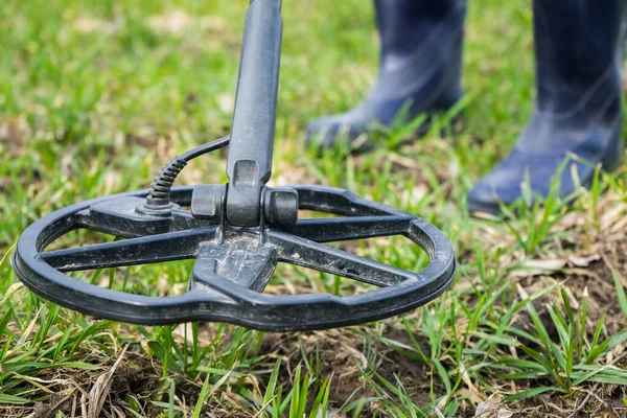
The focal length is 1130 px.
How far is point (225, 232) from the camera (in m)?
0.716
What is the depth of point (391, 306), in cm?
65.8
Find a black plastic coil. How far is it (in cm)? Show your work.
Position in the image: (165, 182)
Edge pixels: (152, 205), (179, 157)
Size in the image = sqrt((179 - 152)^2 + (205 - 157)^2) = 55 px
Real size ≈ 3.7 cm
Depth = focal length * real size / size in the image = 1130 * 3.7 / 55 = 76.0 cm
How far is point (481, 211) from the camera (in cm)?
105.5
